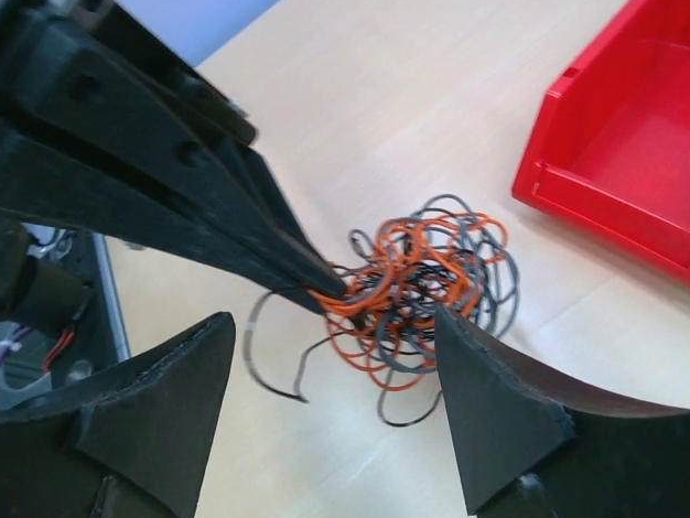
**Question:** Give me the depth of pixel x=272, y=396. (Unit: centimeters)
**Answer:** 31.5

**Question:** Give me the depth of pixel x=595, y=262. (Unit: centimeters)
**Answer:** 26.8

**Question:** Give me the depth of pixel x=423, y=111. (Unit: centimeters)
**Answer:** 37.5

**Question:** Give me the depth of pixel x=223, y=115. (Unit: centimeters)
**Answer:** 17.4

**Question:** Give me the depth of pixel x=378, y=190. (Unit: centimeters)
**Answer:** 35.7

